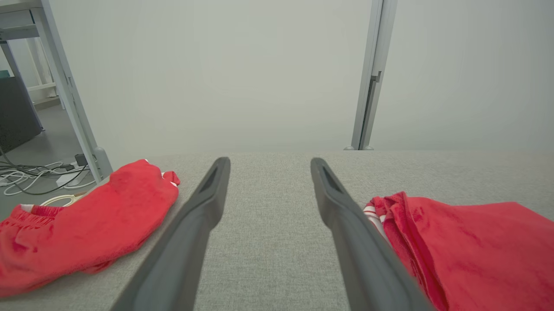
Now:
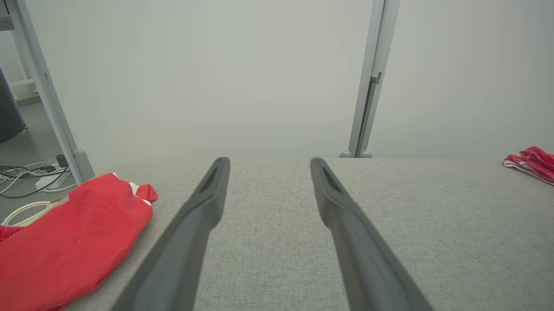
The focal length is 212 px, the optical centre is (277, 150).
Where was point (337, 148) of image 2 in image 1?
[340, 143]
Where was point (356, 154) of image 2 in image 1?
[359, 149]
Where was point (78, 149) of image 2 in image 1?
[98, 147]
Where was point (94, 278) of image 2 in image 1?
[136, 239]
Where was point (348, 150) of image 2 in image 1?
[351, 145]
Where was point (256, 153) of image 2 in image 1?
[264, 149]
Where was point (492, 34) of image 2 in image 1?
[487, 33]
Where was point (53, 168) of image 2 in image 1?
[72, 167]
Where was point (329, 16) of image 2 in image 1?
[331, 20]
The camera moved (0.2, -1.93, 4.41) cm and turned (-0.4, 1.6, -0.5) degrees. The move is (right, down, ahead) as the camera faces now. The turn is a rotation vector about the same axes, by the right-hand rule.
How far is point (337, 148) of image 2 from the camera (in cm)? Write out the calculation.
Same point in image 1: (340, 143)
Lens distortion: small
Without the rotation = (340, 143) rotated by (0.4, -1.6, 0.5) degrees = (334, 142)
Parallax in y = 142 - 148 = -6 px, too small to triangulate
Depth by eye ≈ 72.9 cm
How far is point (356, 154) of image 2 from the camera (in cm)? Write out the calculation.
Same point in image 1: (359, 149)
Lens distortion: small
Without the rotation = (359, 149) rotated by (0.4, -1.6, 0.5) degrees = (352, 148)
Parallax in y = 148 - 154 = -6 px, too small to triangulate
Depth by eye ≈ 75.2 cm
